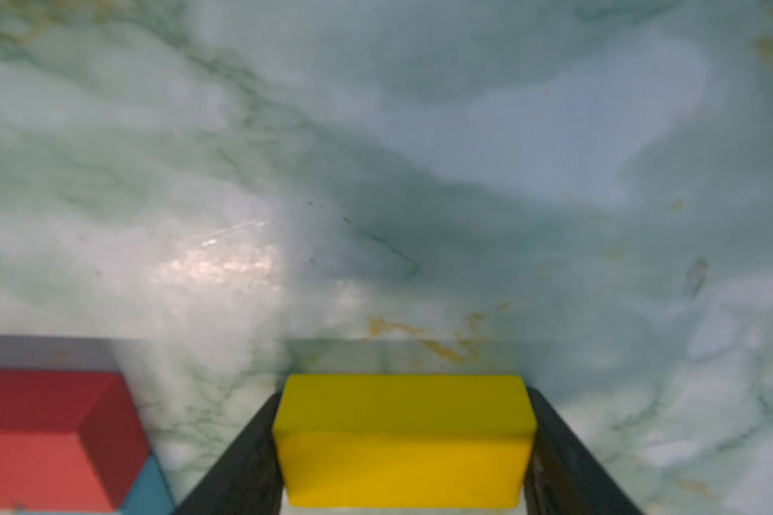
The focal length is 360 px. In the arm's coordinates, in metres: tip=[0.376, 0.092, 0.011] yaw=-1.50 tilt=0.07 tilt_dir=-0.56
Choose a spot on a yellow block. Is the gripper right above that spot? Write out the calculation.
Yellow block: pixel (403, 439)
Where the gripper would land: (394, 413)
Offset right in the picture ~ 0.002 m
Offset up in the picture ~ 0.010 m, after correcting for the viewing angle (in raw pixels, the point is below the landing spot)
Picture right, in the arm's axes = (cos(yaw), sin(yaw)) = (cos(-1.50), sin(-1.50)) = (0.071, -0.997)
Picture up, in the arm's axes = (-sin(yaw), cos(yaw)) = (0.997, 0.071)
Move = offset right * picture right + offset up * picture up = 0.002 * (0.071, -0.997) + 0.010 * (0.997, 0.071) = (0.010, -0.001) m
Goal = tip + move = (0.376, 0.092) + (0.010, -0.001) = (0.386, 0.091) m
Length of the move = sqrt(0.010**2 + (-0.001)**2) = 0.010 m
Lined up (within 0.02 m)? 0.010 < 0.02, so yes
